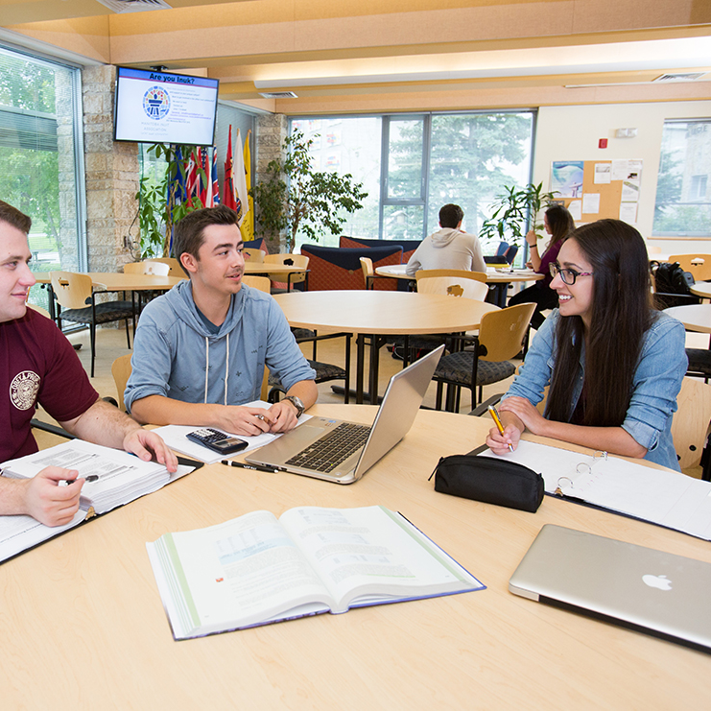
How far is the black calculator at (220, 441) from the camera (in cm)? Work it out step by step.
Edges: (186, 434), (247, 445)
Real span ≈ 14.2 cm
Span in the image = sqrt((247 - 186)^2 + (445 - 434)^2) = 62 px
Focal length ≈ 640 px
Distance from the camera = focal length * real span / span in the image = 640 * 14.2 / 62 = 146.6 cm
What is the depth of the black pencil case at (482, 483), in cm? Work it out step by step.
Edges: (435, 469), (544, 493)
Real span ≈ 20.5 cm
Span in the image = sqrt((544 - 435)^2 + (493 - 469)^2) = 112 px
Distance from the camera = focal length * real span / span in the image = 640 * 20.5 / 112 = 117.1 cm
